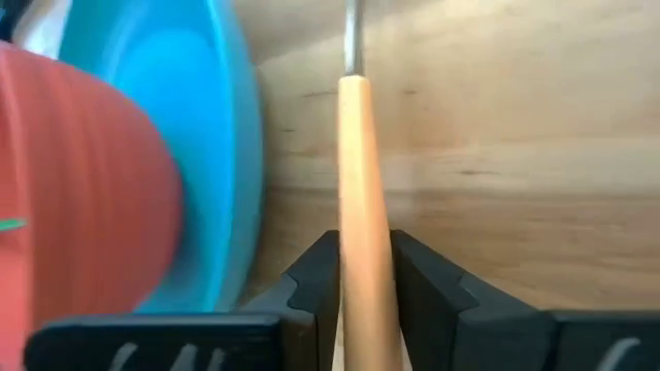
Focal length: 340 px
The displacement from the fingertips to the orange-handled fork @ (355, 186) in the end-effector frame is 0.5 centimeters left, 2.2 centimeters up and 0.6 centimeters back.
